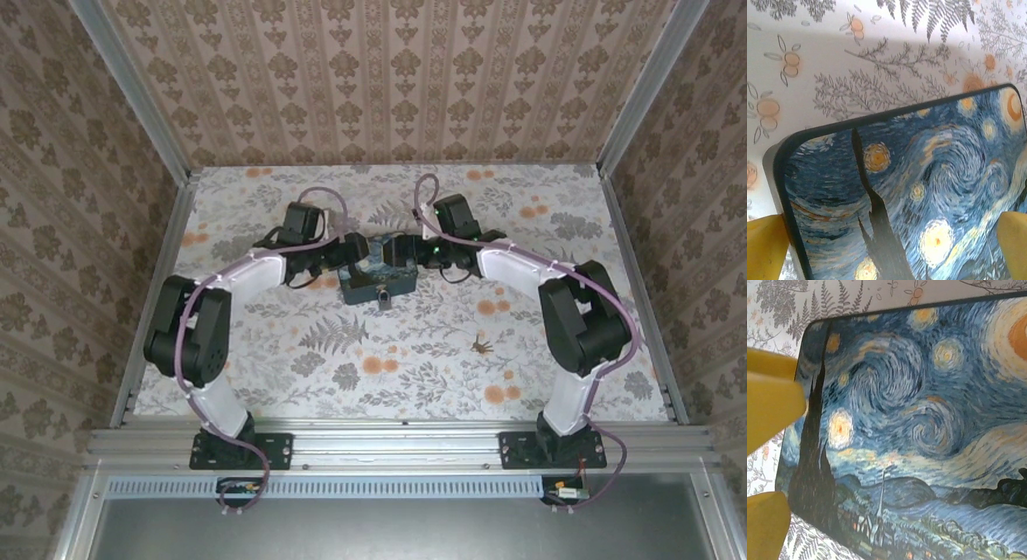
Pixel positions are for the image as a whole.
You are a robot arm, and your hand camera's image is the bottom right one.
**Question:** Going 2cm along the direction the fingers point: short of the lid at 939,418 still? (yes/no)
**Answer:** Yes.

